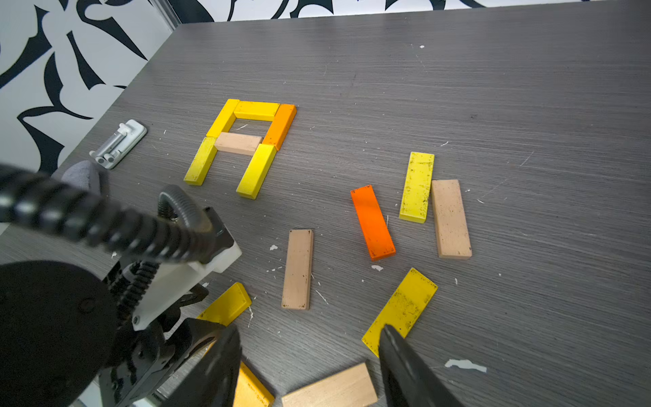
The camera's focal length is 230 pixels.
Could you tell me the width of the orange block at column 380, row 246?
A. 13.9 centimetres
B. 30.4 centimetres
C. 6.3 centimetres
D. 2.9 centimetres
D
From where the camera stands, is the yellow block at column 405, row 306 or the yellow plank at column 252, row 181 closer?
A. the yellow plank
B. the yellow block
B
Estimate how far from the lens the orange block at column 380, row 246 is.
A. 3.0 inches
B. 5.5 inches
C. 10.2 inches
C
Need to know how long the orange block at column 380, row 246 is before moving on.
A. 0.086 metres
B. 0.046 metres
A
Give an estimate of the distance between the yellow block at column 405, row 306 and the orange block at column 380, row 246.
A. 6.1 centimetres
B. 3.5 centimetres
A
